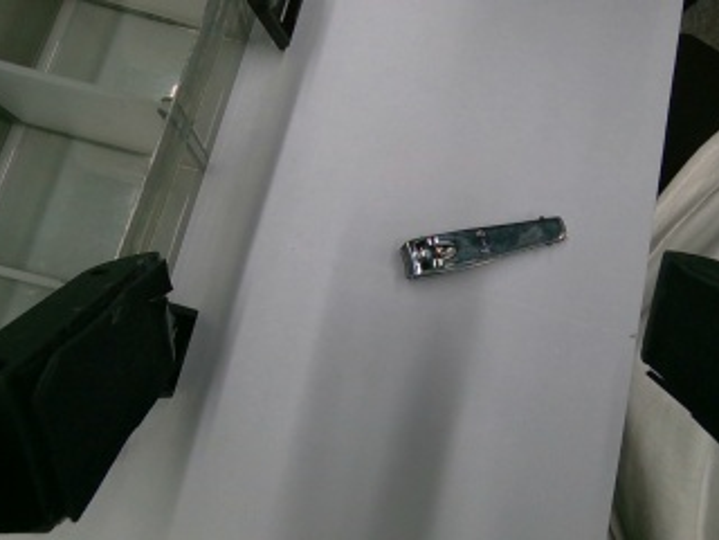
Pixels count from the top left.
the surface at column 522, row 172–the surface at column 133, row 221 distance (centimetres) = 12.5
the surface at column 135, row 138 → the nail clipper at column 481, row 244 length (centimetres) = 11.1
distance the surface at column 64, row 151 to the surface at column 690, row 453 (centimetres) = 26.6
